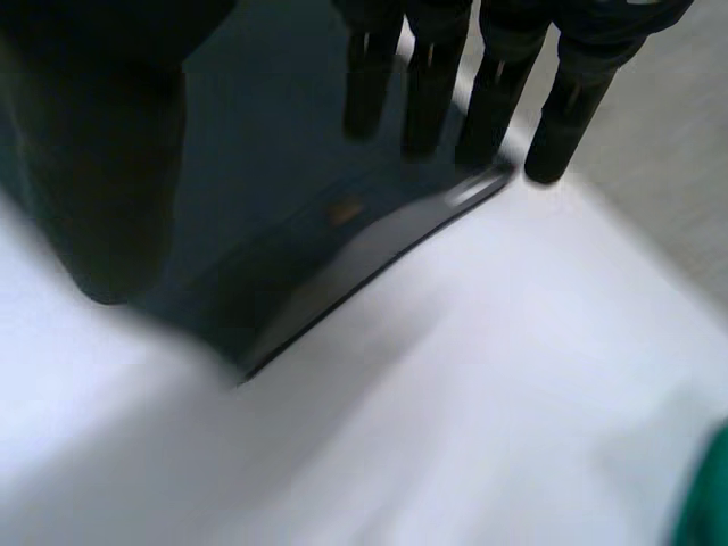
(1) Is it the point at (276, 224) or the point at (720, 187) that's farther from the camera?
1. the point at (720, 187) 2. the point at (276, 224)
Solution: 1
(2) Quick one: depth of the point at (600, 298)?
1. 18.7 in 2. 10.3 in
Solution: 1
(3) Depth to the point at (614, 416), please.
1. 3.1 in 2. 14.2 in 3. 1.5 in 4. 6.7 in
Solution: 2
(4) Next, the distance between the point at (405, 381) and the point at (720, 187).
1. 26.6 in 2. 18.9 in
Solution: 2
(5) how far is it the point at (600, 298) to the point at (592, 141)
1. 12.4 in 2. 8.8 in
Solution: 2
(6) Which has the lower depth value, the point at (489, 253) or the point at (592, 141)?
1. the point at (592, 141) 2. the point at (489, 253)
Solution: 2
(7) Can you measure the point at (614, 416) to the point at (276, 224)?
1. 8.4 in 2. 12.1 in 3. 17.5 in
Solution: 2
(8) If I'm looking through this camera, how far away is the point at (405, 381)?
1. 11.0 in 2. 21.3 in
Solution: 1
